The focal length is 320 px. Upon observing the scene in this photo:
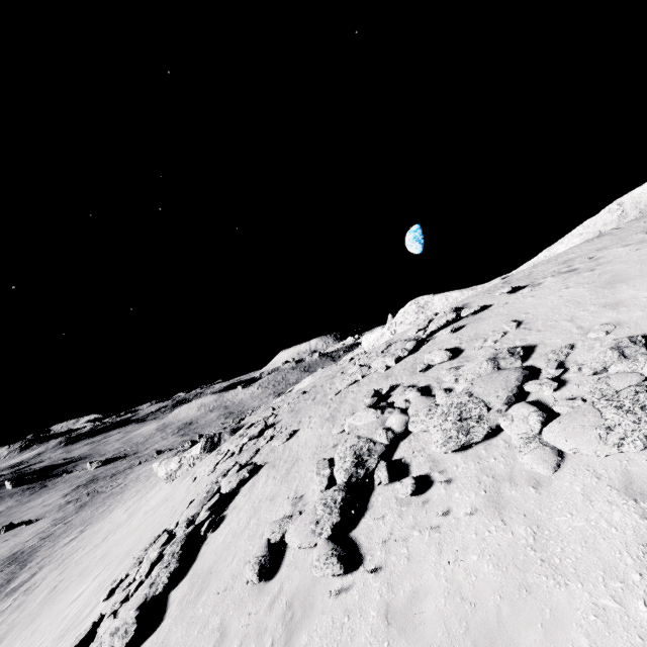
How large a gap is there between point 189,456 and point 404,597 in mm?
30307

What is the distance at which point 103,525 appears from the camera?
32219 mm

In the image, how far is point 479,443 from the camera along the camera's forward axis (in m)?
7.34

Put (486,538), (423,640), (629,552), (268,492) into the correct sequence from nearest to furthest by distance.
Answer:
(629,552) < (423,640) < (486,538) < (268,492)

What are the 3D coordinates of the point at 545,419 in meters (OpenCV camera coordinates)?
(4.52, 1.94, 6.59)

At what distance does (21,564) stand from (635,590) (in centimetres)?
4826

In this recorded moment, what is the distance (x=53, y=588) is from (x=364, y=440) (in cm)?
2767

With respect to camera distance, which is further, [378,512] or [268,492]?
[268,492]

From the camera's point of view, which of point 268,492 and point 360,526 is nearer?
point 360,526

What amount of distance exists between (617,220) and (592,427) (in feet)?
54.1

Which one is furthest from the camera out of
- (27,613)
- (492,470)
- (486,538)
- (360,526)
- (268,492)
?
(27,613)

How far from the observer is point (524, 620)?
14.3 ft

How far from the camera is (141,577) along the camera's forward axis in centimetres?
1209

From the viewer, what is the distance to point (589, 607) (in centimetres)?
409

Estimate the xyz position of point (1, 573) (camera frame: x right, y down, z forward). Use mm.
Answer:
(-31555, 24520, 31703)

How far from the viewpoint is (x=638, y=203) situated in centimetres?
1608

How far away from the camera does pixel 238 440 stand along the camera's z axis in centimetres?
2188

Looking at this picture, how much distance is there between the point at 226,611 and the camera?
303 inches

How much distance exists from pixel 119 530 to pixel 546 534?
3220 centimetres

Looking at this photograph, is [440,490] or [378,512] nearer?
[440,490]

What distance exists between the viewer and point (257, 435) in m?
20.1

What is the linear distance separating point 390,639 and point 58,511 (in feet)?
229

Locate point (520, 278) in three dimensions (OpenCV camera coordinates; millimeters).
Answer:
(9469, -2166, 15578)
